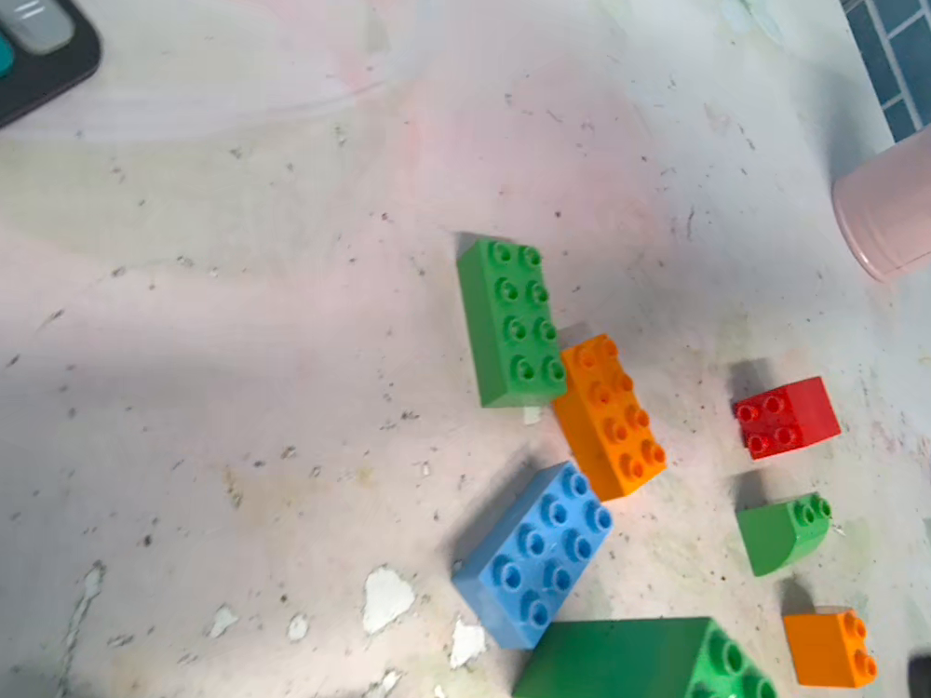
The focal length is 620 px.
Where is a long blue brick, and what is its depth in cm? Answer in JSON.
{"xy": [515, 579], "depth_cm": 21.8}
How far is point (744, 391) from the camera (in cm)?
36.0
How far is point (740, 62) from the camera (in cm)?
48.0
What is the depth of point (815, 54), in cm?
57.1
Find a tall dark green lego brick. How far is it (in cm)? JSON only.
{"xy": [652, 695], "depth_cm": 17.9}
